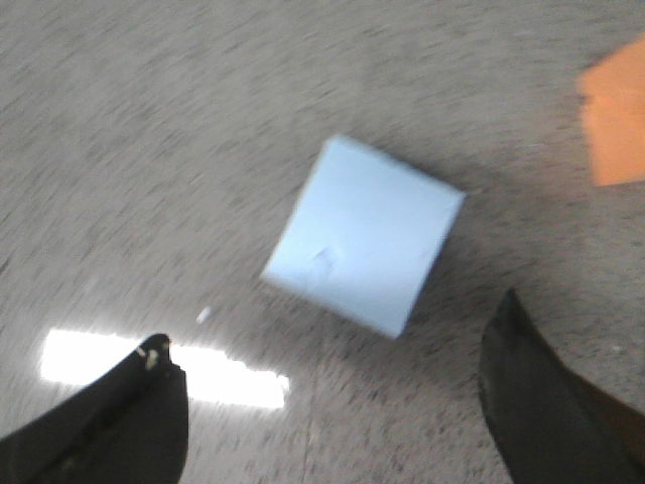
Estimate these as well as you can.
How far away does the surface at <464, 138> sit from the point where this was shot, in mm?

265 millimeters

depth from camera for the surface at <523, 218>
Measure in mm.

261 millimeters

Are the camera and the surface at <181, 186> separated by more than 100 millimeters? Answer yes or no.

yes

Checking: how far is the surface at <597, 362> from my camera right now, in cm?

25.3 centimeters

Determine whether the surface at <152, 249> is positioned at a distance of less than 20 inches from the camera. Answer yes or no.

yes

